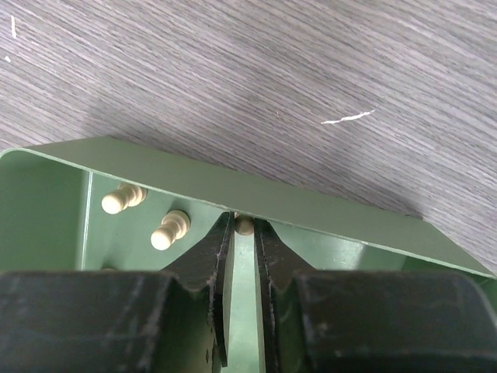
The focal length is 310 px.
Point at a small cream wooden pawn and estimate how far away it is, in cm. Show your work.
Location: (175, 225)
Edges: (162, 222), (178, 239)
Apparent size = sqrt((178 - 162)**2 + (239 - 222)**2) = 23 px
Actual size ~ 1.3 cm
Distance = focal length * actual size / apparent size = 310 * 1.3 / 23 = 17.5 cm
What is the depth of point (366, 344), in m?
0.029
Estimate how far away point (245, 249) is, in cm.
17.8
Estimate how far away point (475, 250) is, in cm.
16.3
